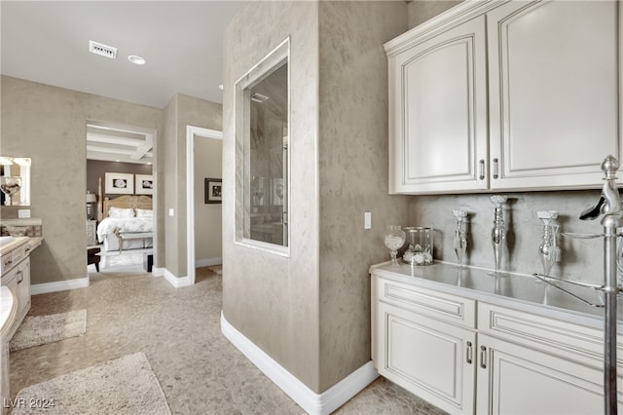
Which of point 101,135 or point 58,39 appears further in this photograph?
point 101,135

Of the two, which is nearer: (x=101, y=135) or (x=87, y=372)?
(x=87, y=372)

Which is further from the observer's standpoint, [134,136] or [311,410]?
[134,136]

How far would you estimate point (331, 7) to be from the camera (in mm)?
1693

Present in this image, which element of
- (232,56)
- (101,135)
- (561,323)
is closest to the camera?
(561,323)

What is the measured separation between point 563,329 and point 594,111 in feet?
3.28

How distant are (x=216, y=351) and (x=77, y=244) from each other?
3.25m

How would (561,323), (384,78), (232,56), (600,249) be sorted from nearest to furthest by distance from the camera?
1. (561,323)
2. (600,249)
3. (384,78)
4. (232,56)

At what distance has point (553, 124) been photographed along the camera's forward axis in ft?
4.57

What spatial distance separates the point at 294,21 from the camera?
1.82 metres

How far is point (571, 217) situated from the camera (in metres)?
1.57

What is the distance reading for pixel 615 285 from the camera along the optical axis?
880 mm

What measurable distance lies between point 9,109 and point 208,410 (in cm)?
466

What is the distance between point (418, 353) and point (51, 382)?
8.29ft

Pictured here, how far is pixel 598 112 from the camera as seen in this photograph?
1.27 metres

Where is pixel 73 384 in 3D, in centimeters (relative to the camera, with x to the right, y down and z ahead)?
(-167, 124, 194)

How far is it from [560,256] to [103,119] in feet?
18.5

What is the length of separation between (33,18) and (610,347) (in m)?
4.45

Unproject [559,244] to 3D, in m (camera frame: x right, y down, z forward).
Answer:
(1.45, 0.21, 1.62)

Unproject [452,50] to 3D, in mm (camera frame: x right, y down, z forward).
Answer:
(882, -986, 1737)

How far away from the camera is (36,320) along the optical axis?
9.79 ft

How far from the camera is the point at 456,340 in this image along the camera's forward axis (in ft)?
4.99

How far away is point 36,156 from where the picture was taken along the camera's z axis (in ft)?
12.6
